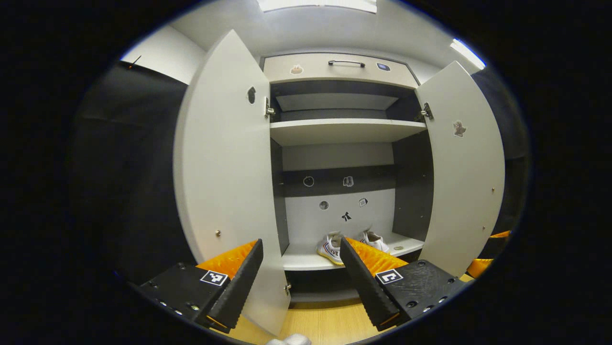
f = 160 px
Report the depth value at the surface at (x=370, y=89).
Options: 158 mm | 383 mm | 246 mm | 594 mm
383 mm
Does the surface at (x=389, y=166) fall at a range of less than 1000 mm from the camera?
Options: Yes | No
Yes
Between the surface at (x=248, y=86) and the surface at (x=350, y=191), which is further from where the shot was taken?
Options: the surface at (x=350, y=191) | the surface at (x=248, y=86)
the surface at (x=350, y=191)
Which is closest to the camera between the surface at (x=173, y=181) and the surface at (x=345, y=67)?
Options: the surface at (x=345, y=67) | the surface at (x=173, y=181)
the surface at (x=173, y=181)
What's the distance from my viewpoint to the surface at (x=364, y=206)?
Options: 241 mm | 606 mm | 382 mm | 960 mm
606 mm
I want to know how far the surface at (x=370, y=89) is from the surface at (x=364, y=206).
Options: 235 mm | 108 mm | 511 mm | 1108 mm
511 mm
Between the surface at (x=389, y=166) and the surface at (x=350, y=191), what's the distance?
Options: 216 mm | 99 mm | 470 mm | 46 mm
216 mm
